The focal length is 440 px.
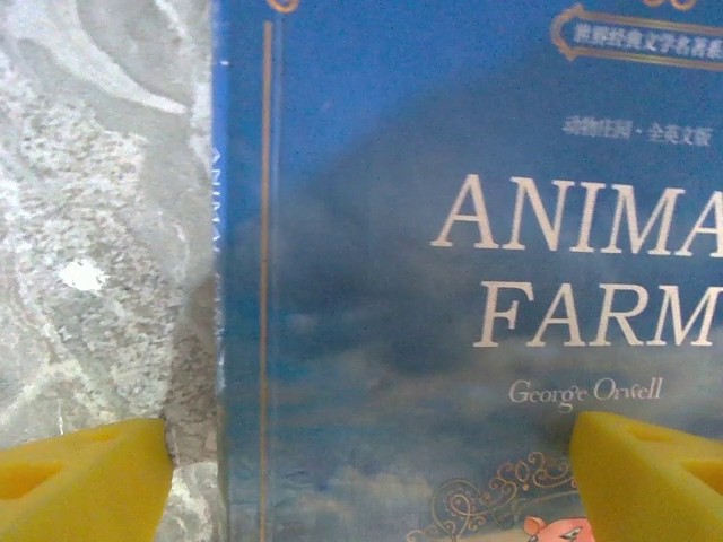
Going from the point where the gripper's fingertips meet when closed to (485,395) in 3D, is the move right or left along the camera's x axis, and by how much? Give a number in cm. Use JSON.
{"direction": "right", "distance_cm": 2.3}

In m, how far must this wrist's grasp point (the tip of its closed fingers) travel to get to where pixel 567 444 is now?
0.04

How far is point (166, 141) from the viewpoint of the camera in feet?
0.25

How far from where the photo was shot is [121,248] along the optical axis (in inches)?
3.09

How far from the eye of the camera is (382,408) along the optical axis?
8.4 centimetres

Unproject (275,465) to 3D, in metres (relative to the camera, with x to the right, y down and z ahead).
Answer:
(-0.016, 0.037, 0.083)

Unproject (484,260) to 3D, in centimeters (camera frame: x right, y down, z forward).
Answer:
(2.3, -0.2, 8.0)

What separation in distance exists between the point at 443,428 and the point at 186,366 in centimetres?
5.2

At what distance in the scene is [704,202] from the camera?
0.08 meters

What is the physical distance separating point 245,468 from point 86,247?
0.05 meters

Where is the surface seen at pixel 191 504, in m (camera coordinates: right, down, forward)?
(-0.035, 0.049, 0.093)

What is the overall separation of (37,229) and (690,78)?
0.12 m

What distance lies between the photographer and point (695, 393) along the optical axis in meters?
0.10

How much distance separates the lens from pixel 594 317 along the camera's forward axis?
87 millimetres

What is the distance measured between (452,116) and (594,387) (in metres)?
0.06

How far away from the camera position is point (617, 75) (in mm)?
75

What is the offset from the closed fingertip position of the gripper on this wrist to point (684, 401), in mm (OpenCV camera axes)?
(69, -6, 3)

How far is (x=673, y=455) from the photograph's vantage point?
70mm

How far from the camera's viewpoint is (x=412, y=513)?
91 mm

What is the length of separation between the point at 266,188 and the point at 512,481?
0.08 metres

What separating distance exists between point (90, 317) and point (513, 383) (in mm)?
81
